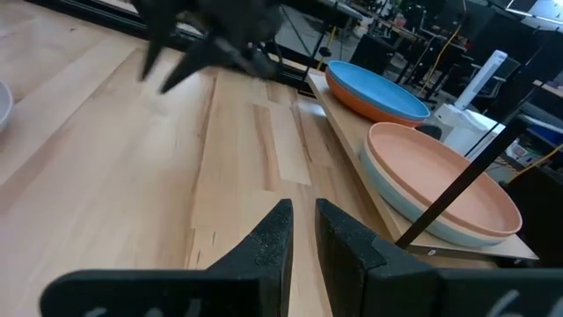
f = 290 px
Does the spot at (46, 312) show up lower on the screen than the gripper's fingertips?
Yes.
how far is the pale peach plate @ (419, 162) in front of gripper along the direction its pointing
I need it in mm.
260mm.
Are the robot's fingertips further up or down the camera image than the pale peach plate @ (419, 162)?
The robot's fingertips are further down in the camera image.
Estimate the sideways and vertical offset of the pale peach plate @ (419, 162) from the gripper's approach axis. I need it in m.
It's 0.176m to the right and 0.080m down in the gripper's frame.
